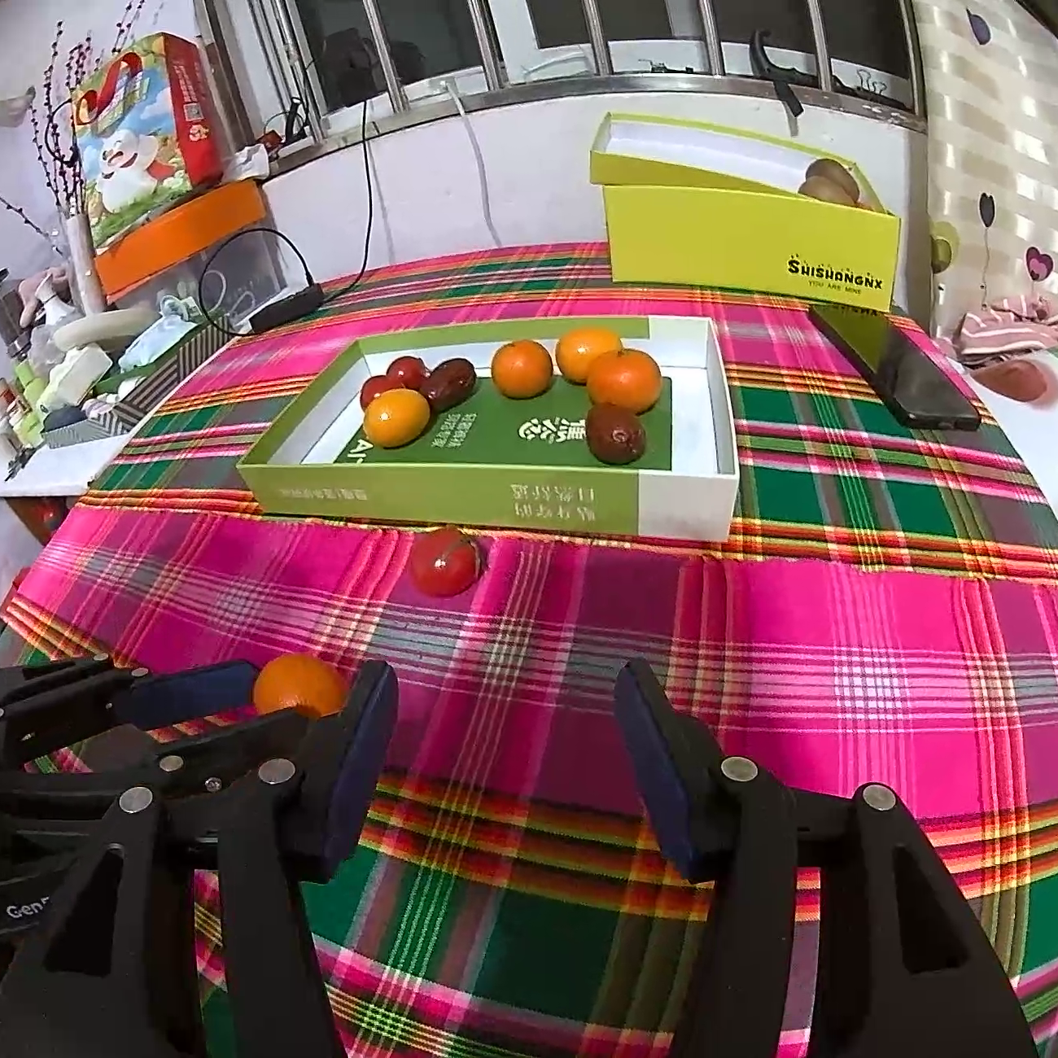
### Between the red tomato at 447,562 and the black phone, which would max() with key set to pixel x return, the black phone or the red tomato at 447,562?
the black phone

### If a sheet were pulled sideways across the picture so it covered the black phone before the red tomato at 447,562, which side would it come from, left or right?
right

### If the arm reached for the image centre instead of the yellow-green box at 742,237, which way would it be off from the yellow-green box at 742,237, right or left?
left

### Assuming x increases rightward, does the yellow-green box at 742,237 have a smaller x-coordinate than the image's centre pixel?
no

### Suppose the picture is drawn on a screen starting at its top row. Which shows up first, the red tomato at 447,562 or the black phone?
the black phone

